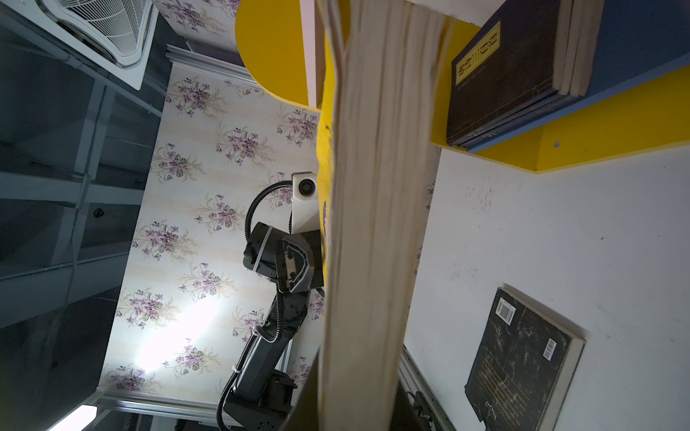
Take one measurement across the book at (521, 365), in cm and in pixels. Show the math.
Physical size ~ 14.7 cm
Endpoints: (478, 350), (569, 383)
Size in pixels = sqrt((569 - 478)**2 + (383 - 350)**2) = 97 px
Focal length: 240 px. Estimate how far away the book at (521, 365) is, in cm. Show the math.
Distance = focal length * physical size / size in pixels = 240 * 14.7 / 97 = 36.4 cm
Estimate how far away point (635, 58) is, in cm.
19.0
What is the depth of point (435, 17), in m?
0.059
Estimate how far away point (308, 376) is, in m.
0.073
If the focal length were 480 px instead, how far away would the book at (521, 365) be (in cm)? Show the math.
Distance = focal length * physical size / size in pixels = 480 * 14.7 / 97 = 72.7 cm
